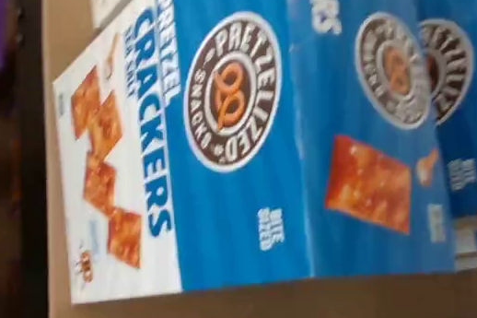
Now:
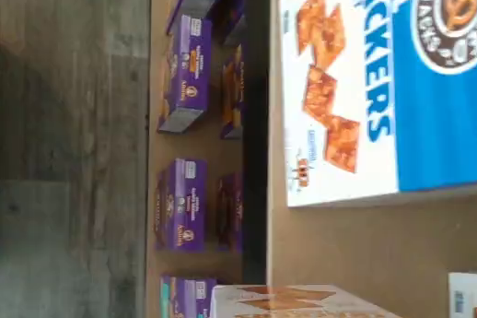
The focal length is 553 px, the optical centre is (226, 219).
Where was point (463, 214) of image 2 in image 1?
[254, 294]
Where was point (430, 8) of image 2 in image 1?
[201, 104]
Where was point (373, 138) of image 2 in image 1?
[154, 233]
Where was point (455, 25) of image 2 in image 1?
[225, 122]
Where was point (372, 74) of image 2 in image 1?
[150, 166]
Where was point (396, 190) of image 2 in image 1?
[179, 288]
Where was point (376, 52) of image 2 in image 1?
[152, 143]
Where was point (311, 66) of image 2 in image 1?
[89, 154]
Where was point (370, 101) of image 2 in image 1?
[149, 194]
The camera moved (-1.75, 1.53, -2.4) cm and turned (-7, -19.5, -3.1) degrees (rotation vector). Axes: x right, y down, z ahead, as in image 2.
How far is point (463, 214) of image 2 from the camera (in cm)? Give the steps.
In image 1: (254, 294)
Lens distortion: small
Corrected for the turn = (254, 294) rotated by (7, 19.5, 3.1) degrees = (450, 235)
Disparity in y = 235 - 214 = 21 px
Pixels from centre = 235 - 219 = 16 px
Depth = (focal length * move down - pixels from centre * move ahead) / disparity = (553 * 1.53 - 16 * (-2.4)) / 21 = (846.09 - (-38.4)) / 21 = 884.49 / 21 = 42.1 cm
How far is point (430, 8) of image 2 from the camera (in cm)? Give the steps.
In image 1: (201, 104)
Lens distortion: small
Corrected for the turn = (201, 104) rotated by (7, 19.5, 3.1) degrees = (406, 27)
Disparity in x = 406 - 430 = -24 px
Pixels from centre = 406 - 226 = 180 px
Depth = (focal length * move right - pixels from centre * move ahead) / disparity = (553 * (-1.75) - 180 * (-2.4)) / (-24) = (-967.75 - (-432)) / (-24) = -535.75 / (-24) = 22.3 cm
